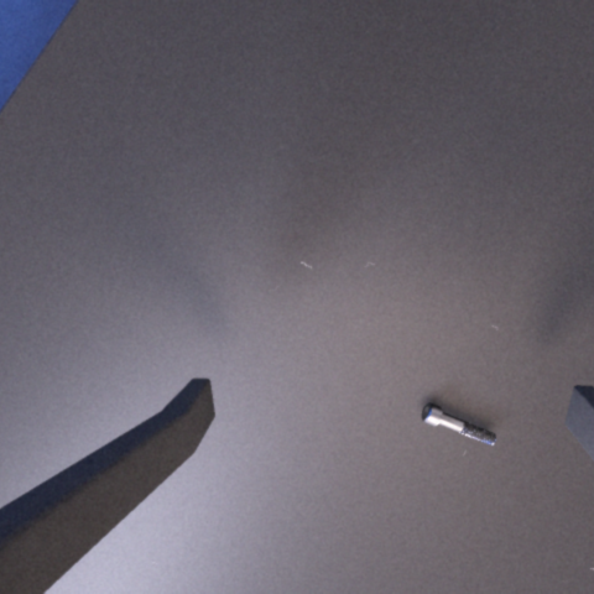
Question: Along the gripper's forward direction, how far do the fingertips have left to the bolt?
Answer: Around 0.8 inches to go.

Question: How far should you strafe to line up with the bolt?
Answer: Best guess: 1.1 inches to the right.

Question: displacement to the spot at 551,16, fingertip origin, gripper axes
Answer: 1.6 inches to the right, 4.2 inches up and 1.0 inches forward.

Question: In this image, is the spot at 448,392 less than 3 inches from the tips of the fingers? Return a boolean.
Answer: True

